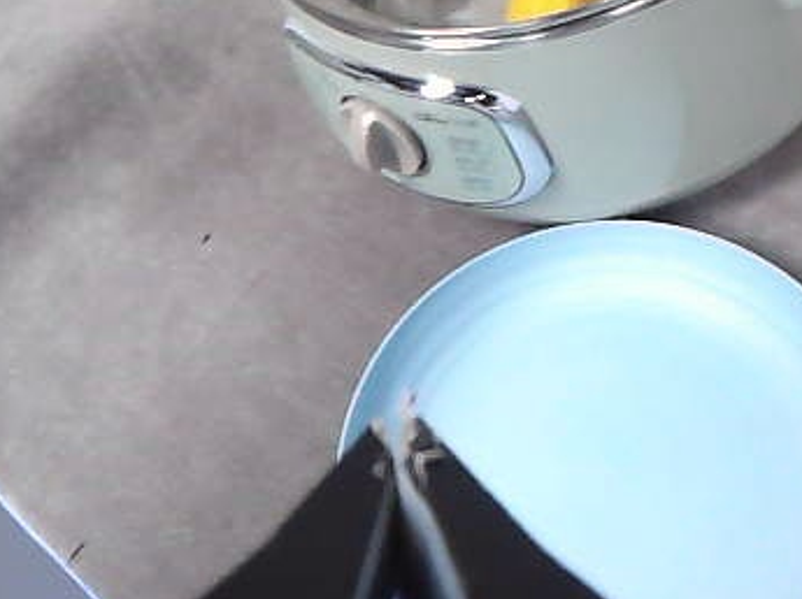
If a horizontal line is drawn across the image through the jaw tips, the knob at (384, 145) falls above it.
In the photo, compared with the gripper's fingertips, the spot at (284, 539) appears lower.
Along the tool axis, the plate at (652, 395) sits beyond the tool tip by 0.234 m.
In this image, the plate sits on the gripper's right.
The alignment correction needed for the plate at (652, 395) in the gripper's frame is 0.096 m right and 0.124 m down.
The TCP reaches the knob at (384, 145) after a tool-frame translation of 0.005 m left, 0.035 m down and 0.269 m forward.
